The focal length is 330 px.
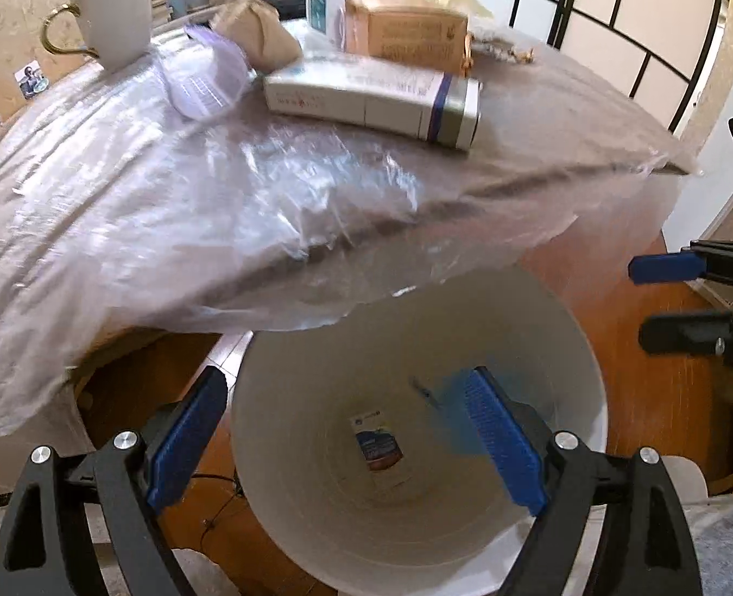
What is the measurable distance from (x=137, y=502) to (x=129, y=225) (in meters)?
0.085

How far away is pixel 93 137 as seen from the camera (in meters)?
0.122

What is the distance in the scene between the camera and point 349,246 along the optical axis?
0.092m

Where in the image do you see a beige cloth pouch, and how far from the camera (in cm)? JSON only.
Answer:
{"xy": [255, 36], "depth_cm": 11.5}

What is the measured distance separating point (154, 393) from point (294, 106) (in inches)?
37.96

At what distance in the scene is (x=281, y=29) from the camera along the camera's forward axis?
11.9 cm

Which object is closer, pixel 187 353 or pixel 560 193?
pixel 560 193

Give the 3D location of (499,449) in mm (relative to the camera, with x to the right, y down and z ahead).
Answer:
(40, 45, 86)

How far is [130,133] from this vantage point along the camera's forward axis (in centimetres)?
12.1

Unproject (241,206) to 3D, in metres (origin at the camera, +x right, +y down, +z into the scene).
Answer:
(-0.038, -0.028, 0.095)

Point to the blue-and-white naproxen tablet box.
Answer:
[379,444]

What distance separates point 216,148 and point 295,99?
4.1cm

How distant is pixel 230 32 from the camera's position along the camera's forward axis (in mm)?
110

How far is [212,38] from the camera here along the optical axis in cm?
10.6

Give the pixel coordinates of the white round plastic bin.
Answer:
(580, 346)

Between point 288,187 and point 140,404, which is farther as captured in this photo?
point 140,404

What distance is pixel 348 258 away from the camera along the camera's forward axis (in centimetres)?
9.1

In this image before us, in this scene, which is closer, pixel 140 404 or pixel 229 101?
pixel 229 101

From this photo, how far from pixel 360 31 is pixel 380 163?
0.321 feet

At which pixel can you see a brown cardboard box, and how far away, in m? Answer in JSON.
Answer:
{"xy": [406, 33], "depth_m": 0.130}

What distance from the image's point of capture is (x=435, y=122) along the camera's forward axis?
11.5cm
